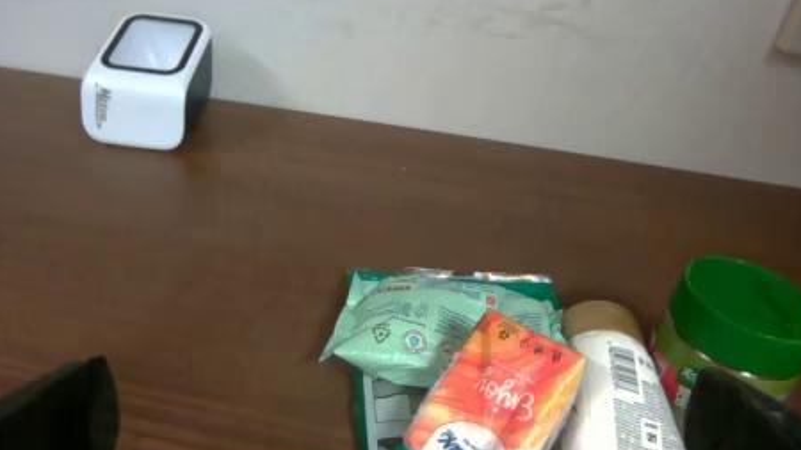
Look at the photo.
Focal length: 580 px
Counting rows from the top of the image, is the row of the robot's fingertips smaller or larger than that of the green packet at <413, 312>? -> larger
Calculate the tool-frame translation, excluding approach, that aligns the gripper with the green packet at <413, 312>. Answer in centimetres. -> right 1.4 centimetres; down 12.0 centimetres
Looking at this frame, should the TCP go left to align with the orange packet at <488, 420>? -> no
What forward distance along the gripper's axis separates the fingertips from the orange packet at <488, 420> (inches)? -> 4.3 inches
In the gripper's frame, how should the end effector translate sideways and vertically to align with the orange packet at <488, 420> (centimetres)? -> right 4.3 centimetres; down 12.1 centimetres
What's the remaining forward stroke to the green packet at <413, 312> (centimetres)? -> 18.4 centimetres
